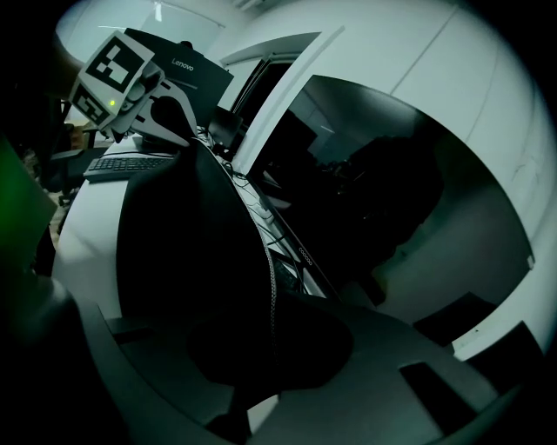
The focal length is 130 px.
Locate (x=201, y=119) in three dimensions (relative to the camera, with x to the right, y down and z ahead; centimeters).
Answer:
(-62.0, -86.6, 81.6)

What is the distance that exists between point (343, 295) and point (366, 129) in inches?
12.42

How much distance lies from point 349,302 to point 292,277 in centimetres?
15.1

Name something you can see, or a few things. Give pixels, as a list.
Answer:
- mat (192,243)

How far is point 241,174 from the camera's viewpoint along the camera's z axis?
0.65 m

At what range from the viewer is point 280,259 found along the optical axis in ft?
1.16

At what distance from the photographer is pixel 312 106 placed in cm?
24.0

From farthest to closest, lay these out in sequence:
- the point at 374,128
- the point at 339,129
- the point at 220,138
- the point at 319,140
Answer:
the point at 220,138 > the point at 319,140 > the point at 339,129 > the point at 374,128

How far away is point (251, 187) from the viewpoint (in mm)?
605

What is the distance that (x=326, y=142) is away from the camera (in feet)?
0.76

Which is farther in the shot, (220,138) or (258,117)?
(220,138)

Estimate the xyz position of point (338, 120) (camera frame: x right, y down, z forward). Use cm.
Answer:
(12.5, -21.1, 20.8)

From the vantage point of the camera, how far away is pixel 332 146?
22.5 cm

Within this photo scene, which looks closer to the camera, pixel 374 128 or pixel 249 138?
pixel 374 128

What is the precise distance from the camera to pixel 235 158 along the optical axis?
0.78 metres

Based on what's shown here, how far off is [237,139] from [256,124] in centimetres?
14.9

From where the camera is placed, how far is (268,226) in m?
0.46

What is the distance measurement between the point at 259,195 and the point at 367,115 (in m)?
0.31
